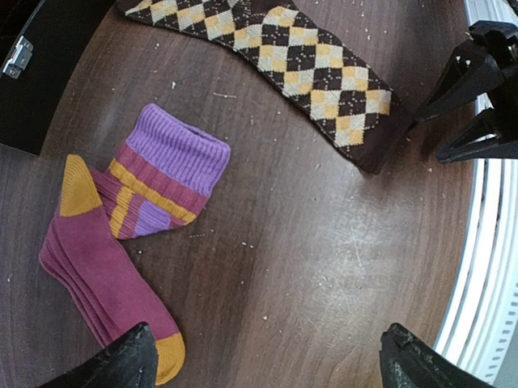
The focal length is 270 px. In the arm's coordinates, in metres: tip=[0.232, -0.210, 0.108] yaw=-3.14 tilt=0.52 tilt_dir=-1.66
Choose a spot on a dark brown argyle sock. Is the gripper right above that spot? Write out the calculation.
Dark brown argyle sock: pixel (360, 115)
Where the gripper would land: (261, 287)
Offset right in the picture ≈ 0.076 m
Offset up in the picture ≈ 0.131 m
Picture right, in the arm's axes = (cos(yaw), sin(yaw)) = (cos(-3.14), sin(-3.14)) = (-1.000, -0.002)
Picture up, in the arm's axes = (-sin(yaw), cos(yaw)) = (0.002, -1.000)
Move = offset right · picture right + offset up · picture up = 0.076 · (-1.000, -0.002) + 0.131 · (0.002, -1.000) = (-0.076, -0.131) m
Target = tip + move = (0.232, -0.210) + (-0.076, -0.131) = (0.156, -0.341) m
Length of the move = √((-0.076)² + (-0.131)²) = 0.151 m
Lined up (within 0.02 m)? 0.151 ≥ 0.02, so no
